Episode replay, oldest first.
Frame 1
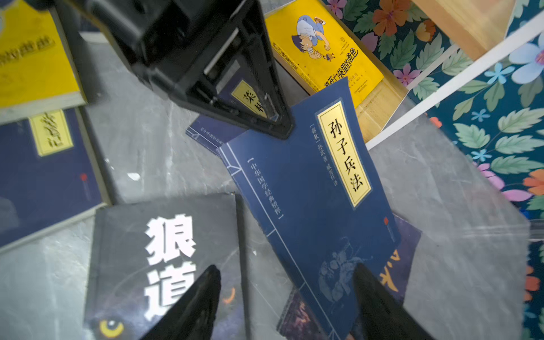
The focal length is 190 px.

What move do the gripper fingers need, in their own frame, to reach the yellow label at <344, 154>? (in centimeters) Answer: 6.0 right, 1.3 up, 10.4 forward
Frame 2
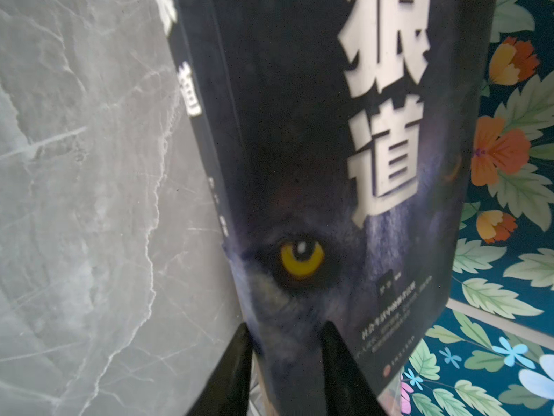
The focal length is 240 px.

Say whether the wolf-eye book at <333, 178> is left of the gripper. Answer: no
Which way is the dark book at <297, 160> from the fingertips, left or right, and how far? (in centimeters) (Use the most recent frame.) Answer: 0.5 right
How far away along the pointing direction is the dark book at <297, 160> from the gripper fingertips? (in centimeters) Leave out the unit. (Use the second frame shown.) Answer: 0.8
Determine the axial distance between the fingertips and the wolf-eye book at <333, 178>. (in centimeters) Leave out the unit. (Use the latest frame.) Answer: 1.5
